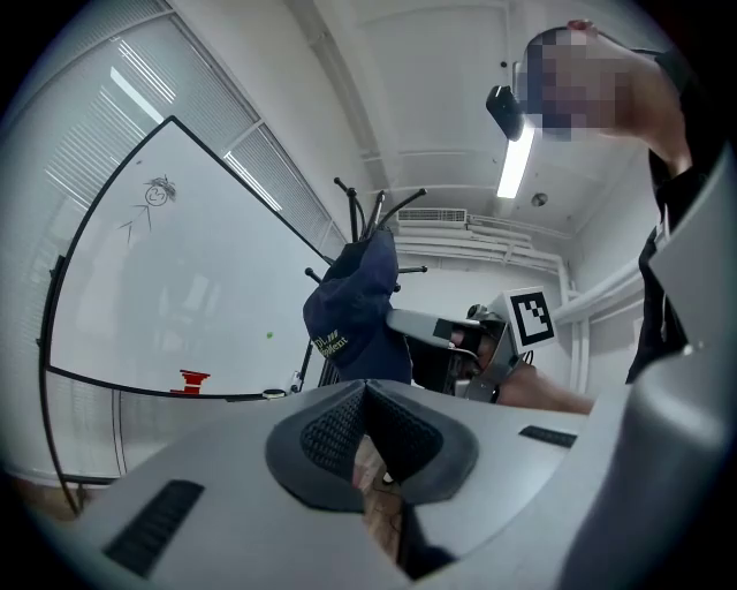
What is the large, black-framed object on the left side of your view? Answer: A whiteboard
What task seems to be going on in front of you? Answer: Someone seems to be using hand-held grippers to put a navy cap on a rack or take it off.
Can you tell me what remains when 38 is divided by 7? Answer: Dividing 38 by 7 leaves a remainder of 3.
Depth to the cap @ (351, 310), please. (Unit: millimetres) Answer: From the viewpoint of this photo, the cap @ (351, 310) is 193 mm away.
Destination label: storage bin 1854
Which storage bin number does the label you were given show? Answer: The label shows storage bin 1854.
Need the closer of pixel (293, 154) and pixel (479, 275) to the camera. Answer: Pixel (293, 154) and pixel (479, 275) differ in depth, and the closer of them is pixel (293, 154).
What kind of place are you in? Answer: An indoor room with white walls
